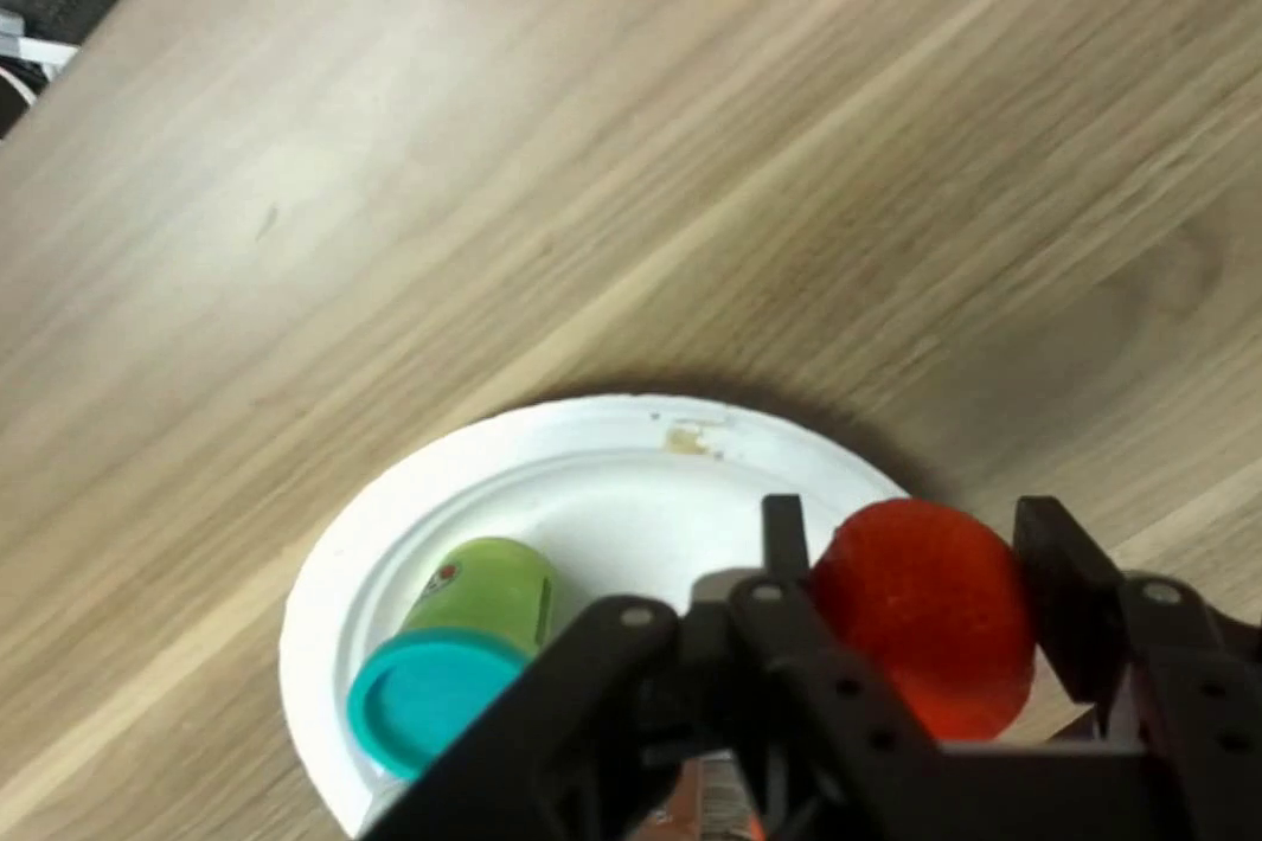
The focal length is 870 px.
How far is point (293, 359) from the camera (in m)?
0.239
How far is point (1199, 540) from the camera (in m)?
0.267
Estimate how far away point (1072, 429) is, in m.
0.251
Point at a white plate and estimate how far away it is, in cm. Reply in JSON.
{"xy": [622, 481], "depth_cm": 25.4}
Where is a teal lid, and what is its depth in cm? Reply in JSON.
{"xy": [437, 673], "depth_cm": 21.5}
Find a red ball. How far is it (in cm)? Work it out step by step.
Position in the image: (917, 588)
Endpoints: (851, 517), (1026, 698)
Apparent size = sqrt((1026 - 851)^2 + (698 - 517)^2) = 252 px
Actual size ≈ 4.2 cm
Depth = focal length * actual size / apparent size = 870 * 4.2 / 252 = 14.5 cm
